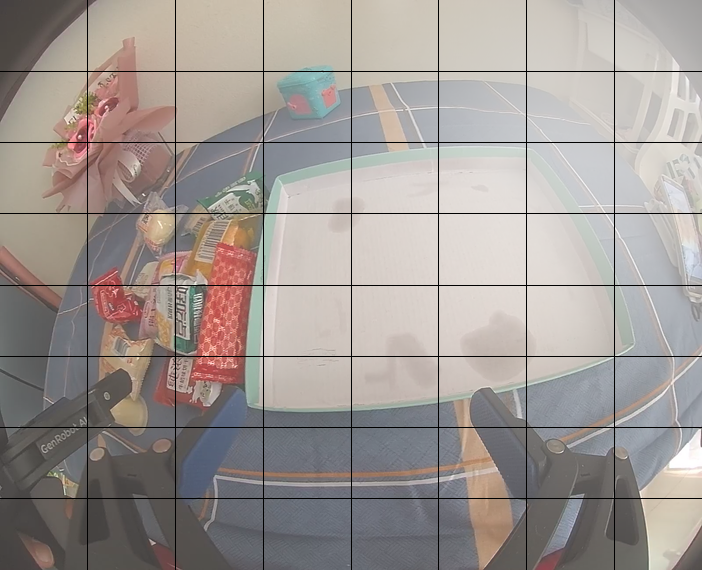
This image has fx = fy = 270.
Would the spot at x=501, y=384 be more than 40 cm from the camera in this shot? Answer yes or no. No.
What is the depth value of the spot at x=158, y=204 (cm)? Estimated at 29 cm.
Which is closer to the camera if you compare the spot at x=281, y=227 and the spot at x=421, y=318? The spot at x=421, y=318, I think.
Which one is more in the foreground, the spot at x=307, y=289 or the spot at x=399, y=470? The spot at x=399, y=470, I think.
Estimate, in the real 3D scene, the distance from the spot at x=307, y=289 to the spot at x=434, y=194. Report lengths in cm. Around 15 cm, point to point.
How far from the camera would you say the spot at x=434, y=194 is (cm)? 24 cm, roughly.
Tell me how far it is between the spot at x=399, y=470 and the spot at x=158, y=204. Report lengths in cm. It's about 43 cm.
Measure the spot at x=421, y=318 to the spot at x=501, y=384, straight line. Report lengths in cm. roughly 8 cm
